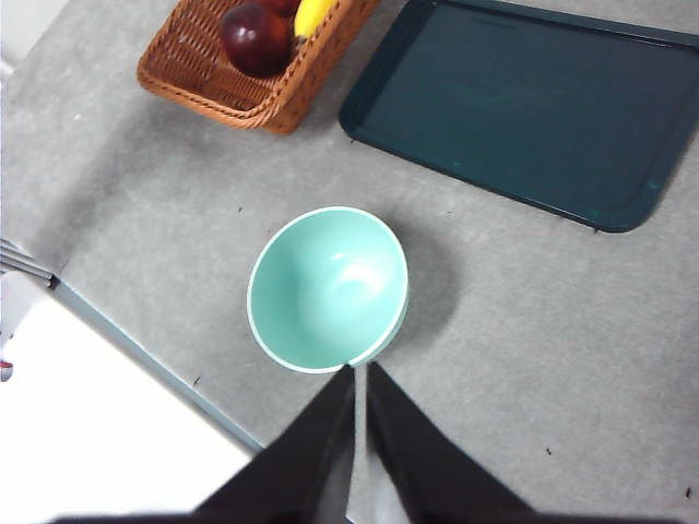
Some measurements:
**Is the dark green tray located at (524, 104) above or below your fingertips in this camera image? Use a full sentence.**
In the camera image, the dark green tray located at (524, 104) is above the fingertips.

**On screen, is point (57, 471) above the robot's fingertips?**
No.

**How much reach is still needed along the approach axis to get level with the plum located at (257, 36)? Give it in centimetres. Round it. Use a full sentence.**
To be level with the plum located at (257, 36), the gripper must still advance 39 centimetres.

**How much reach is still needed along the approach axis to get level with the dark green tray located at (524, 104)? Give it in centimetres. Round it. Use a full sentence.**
To be level with the dark green tray located at (524, 104), the gripper must still advance 30 centimetres.

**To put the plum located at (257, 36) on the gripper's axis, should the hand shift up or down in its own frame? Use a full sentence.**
In the gripper's frame, the vertical direction toward the plum located at (257, 36) is up.

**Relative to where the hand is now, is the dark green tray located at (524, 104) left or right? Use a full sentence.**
The dark green tray located at (524, 104) lies to the gripper's right.

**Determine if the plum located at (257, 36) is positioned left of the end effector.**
yes

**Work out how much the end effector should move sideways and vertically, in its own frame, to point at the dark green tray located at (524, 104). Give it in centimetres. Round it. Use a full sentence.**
The alignment correction needed for the dark green tray located at (524, 104) in the gripper's own frame is 13 centimetres right and 5 centimetres up.

